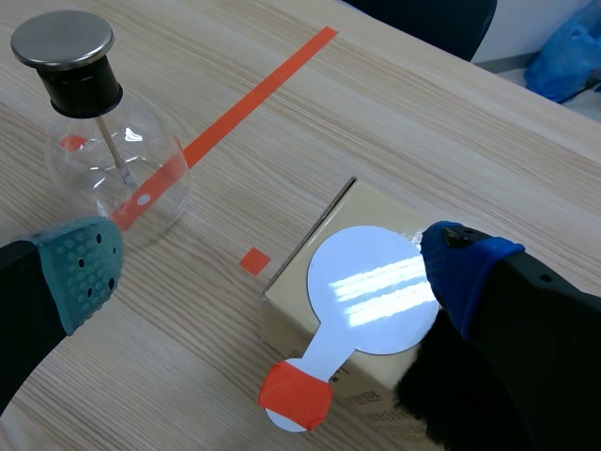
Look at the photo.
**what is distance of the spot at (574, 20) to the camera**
145.4 cm

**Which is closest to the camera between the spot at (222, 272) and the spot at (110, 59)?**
the spot at (222, 272)

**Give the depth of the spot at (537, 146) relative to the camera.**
40.4 cm

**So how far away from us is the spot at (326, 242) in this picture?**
20.0 cm

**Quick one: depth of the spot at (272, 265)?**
30.6 cm

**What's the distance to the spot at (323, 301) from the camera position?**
18.4 cm

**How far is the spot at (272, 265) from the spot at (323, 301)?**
12.7 cm

